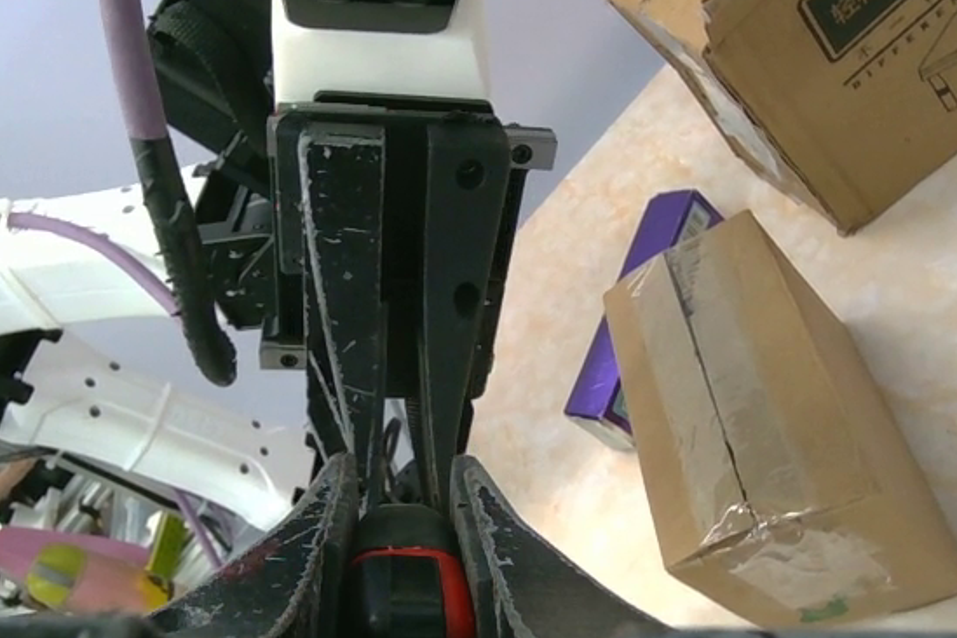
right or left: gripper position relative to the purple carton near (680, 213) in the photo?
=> left
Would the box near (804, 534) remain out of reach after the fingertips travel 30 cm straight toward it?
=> no
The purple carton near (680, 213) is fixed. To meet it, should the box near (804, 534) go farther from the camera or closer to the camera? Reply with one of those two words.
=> farther
